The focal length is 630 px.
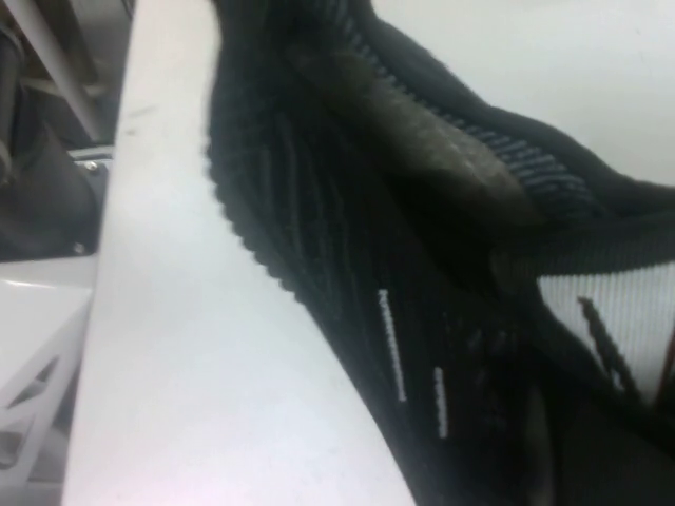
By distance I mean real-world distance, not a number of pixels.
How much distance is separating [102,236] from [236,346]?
0.469 feet

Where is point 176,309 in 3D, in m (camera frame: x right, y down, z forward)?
(-0.104, 0.034, 0.436)

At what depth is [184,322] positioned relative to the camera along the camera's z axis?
1.412ft

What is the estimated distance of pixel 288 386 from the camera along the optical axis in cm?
39.8

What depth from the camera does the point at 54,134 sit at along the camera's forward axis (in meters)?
0.418

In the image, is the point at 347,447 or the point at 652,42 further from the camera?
the point at 652,42

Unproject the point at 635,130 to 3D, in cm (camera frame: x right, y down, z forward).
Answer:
(22.2, -9.4, 46.4)

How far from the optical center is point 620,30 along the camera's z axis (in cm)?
51.5

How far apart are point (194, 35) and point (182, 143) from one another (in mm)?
124

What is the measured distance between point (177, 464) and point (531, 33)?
0.427 meters

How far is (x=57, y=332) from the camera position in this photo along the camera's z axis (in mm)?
442

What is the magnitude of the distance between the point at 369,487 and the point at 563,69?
0.351 m

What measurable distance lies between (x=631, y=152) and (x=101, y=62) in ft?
5.196

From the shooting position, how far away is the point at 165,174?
1.628ft

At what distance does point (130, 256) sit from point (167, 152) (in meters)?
0.096

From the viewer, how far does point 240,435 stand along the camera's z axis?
0.386 metres

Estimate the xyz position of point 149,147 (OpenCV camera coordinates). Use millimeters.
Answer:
(-144, -91, 512)

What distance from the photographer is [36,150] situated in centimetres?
38.7

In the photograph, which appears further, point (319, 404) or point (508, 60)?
point (508, 60)

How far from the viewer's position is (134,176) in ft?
1.637
